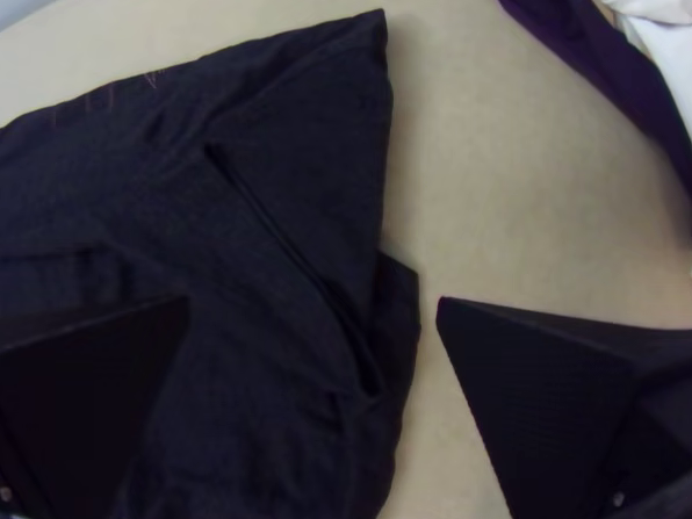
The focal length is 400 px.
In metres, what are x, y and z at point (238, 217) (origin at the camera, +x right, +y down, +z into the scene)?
(-0.062, -0.024, 0.225)

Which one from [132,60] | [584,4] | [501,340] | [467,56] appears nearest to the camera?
[501,340]

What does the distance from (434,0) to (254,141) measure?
0.181 m

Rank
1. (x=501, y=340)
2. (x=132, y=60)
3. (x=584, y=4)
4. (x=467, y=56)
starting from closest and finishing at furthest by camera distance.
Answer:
(x=501, y=340)
(x=584, y=4)
(x=467, y=56)
(x=132, y=60)

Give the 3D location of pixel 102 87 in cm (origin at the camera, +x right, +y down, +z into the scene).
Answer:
(-21.5, -14.7, 28.1)

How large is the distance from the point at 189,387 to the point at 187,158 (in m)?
0.147

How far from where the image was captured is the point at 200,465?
21.6 centimetres

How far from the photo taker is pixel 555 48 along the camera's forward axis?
22.8 centimetres

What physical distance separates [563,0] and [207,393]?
0.338 meters

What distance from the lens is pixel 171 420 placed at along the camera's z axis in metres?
0.225

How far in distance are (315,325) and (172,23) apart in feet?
0.970

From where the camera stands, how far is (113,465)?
66 millimetres

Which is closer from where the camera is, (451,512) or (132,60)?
(451,512)

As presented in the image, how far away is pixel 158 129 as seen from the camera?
0.251 metres

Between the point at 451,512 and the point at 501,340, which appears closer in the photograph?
the point at 501,340

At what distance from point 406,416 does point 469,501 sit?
6.9 centimetres

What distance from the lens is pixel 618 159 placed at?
214mm

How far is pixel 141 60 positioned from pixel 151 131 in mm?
100

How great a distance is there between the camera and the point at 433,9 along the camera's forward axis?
0.831 ft

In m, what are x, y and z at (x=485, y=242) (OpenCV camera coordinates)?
(0.081, -0.008, 0.221)

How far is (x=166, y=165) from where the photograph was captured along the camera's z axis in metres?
0.242

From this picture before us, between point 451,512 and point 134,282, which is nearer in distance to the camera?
point 451,512

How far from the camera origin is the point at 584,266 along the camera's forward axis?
0.685 feet
